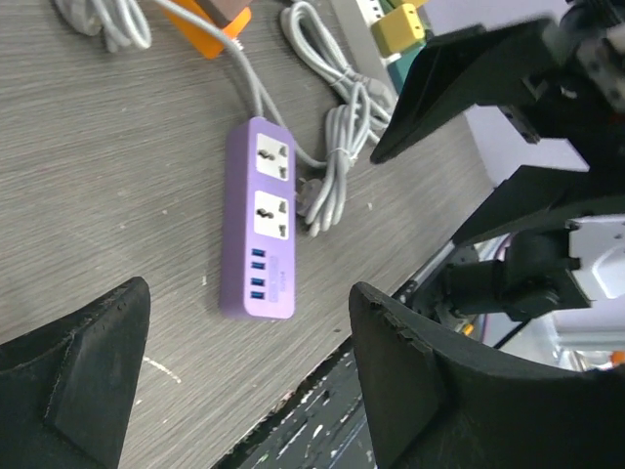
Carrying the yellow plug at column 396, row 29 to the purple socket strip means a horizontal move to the left in the frame.
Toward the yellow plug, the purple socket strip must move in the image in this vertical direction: up.
